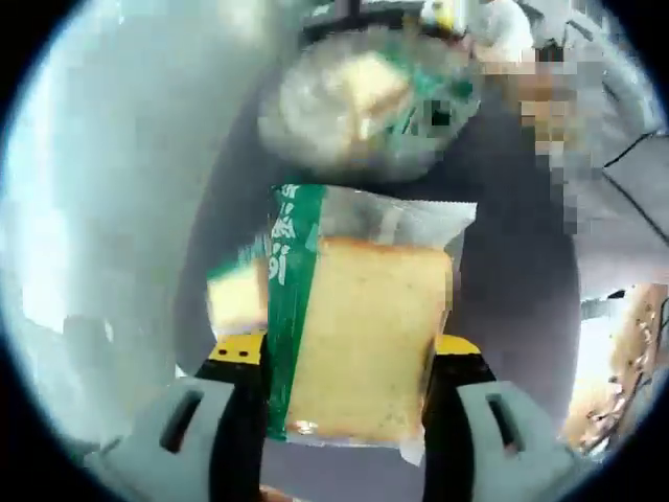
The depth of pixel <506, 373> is 6.9 inches.
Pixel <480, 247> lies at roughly 9.3 inches from the camera.
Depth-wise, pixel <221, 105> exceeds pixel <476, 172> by 7.9 inches.
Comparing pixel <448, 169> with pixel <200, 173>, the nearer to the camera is pixel <448, 169>.
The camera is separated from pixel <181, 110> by 13.5 inches.
